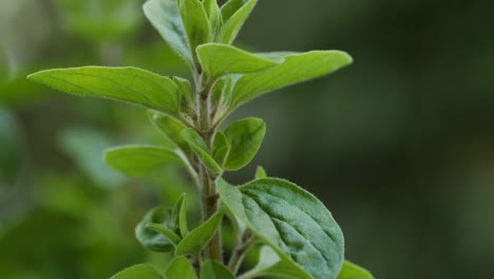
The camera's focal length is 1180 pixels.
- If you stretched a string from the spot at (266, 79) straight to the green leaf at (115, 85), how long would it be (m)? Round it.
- 0.02 metres
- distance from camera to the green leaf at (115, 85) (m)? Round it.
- 0.15 metres
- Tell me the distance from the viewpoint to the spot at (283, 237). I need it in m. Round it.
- 0.14 metres
